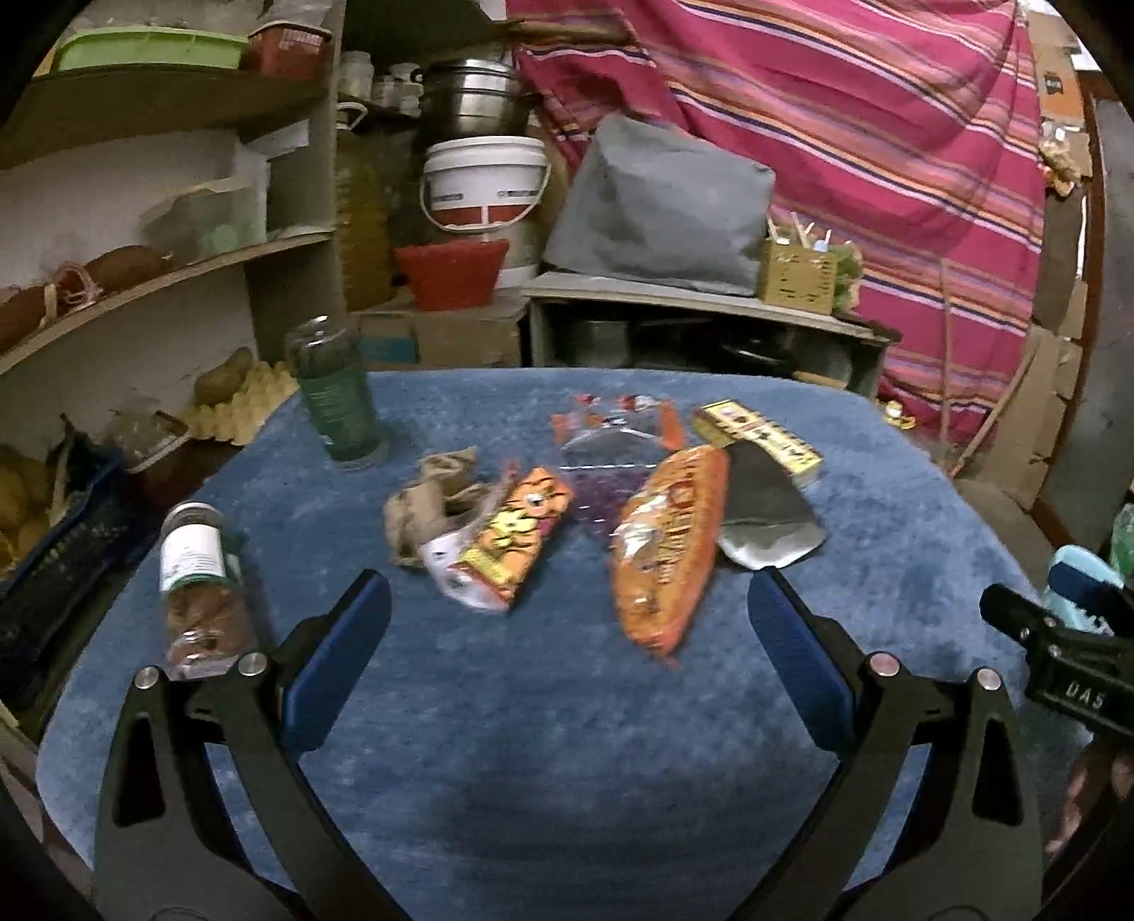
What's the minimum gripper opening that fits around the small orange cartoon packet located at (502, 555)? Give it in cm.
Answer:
3.4 cm
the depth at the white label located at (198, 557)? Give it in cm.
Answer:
17.5 cm
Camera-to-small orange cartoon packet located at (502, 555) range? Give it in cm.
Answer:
23.0 cm
